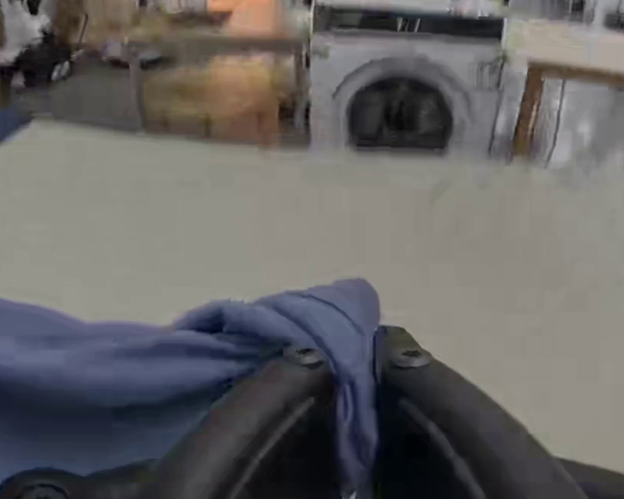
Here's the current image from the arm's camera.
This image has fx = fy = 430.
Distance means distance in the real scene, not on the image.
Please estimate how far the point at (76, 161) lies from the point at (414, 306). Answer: 0.82 meters
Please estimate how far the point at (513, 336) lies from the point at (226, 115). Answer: 1.29 meters
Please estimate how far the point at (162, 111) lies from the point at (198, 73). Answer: 0.49 meters
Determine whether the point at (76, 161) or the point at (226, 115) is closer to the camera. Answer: the point at (76, 161)
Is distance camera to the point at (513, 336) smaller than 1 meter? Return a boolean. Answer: true
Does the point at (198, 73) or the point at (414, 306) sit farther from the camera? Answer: the point at (198, 73)
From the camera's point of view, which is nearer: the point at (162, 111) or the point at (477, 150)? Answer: the point at (477, 150)
